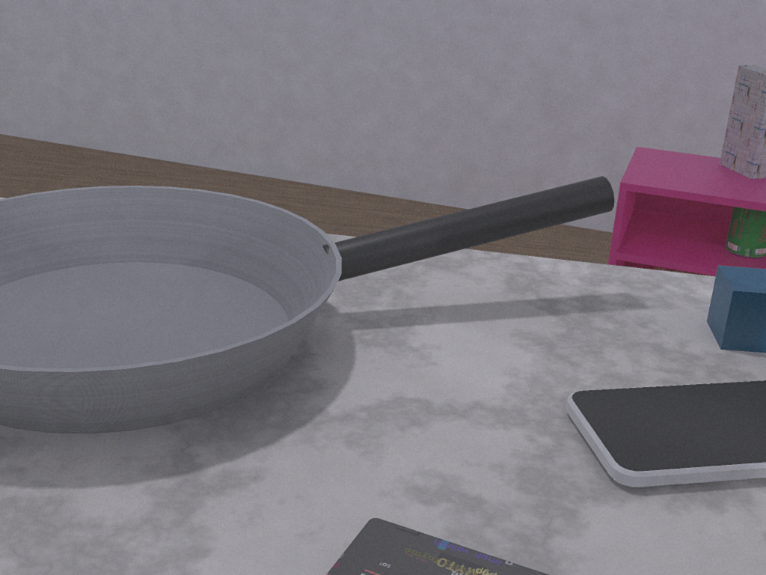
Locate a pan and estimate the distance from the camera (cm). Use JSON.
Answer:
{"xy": [191, 293], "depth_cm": 56.8}

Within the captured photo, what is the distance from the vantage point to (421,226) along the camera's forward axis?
54.8cm

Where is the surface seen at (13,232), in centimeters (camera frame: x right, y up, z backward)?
(-21.9, 3.3, -57.9)

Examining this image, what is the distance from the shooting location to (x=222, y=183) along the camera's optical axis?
146.56 inches

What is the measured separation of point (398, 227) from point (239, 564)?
238 millimetres

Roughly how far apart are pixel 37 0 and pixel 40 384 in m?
3.863

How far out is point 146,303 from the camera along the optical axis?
1.817ft

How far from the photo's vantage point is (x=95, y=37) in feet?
12.620

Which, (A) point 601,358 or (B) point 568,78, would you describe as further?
(B) point 568,78

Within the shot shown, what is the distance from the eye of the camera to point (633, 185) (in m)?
1.716

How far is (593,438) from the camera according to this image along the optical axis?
17.29 inches

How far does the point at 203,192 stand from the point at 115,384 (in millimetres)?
224

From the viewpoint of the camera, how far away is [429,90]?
346.2 centimetres

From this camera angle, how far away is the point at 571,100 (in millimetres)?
3306

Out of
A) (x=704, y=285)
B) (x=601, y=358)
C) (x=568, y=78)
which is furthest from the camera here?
(x=568, y=78)

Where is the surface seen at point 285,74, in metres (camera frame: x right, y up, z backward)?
(-0.363, 0.792, -3.628)

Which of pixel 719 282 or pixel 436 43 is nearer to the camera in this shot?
pixel 719 282

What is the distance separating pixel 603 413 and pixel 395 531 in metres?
0.128
